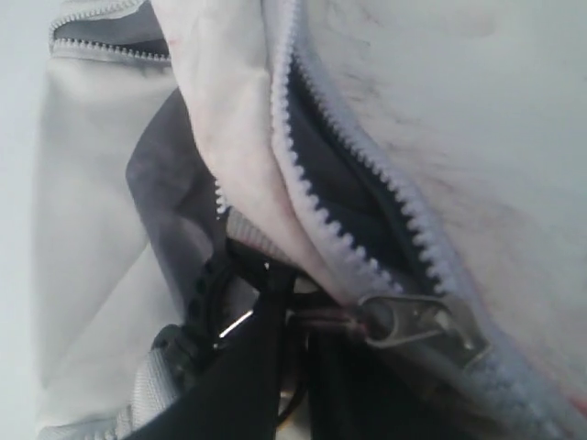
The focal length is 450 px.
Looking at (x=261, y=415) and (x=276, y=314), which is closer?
(x=261, y=415)

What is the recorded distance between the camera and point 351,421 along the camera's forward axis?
64mm

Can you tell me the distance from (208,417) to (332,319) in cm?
4.0

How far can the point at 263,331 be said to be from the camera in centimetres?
9.2

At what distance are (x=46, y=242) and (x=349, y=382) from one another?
209 mm

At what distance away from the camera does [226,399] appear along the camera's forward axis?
0.07 m

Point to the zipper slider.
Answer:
(422, 322)

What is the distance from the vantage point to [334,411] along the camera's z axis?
67mm

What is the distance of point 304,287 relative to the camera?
0.11 m

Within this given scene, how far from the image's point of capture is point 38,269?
0.751 ft

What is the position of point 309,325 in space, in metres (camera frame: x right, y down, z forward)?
(0.004, 0.027, 0.096)

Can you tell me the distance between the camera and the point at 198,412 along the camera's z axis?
2.57 inches

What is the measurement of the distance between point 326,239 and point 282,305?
0.064 feet

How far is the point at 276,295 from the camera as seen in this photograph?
0.366 feet

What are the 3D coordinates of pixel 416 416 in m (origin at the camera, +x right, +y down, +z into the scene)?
(0.018, 0.032, 0.067)

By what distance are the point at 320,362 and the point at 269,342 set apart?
0.036ft
